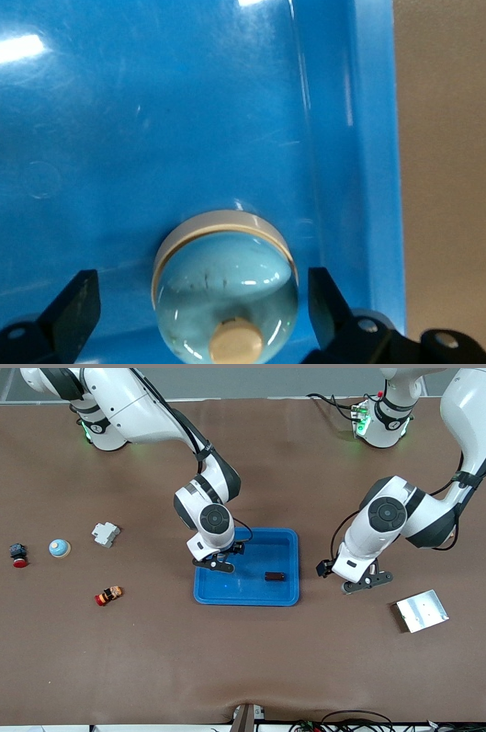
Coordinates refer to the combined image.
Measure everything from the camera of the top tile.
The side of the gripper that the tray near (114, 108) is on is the left.
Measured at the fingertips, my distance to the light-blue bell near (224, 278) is 4 cm.
